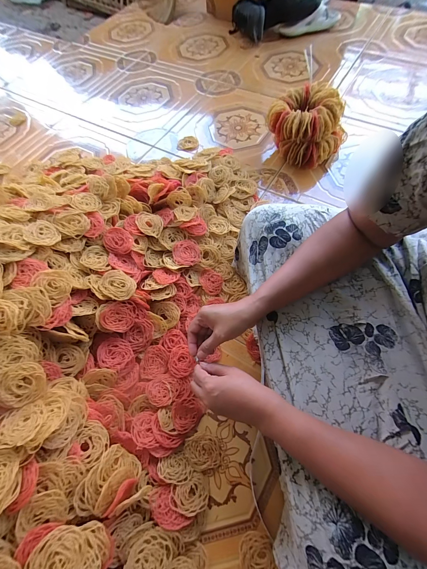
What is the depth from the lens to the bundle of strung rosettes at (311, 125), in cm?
67.9
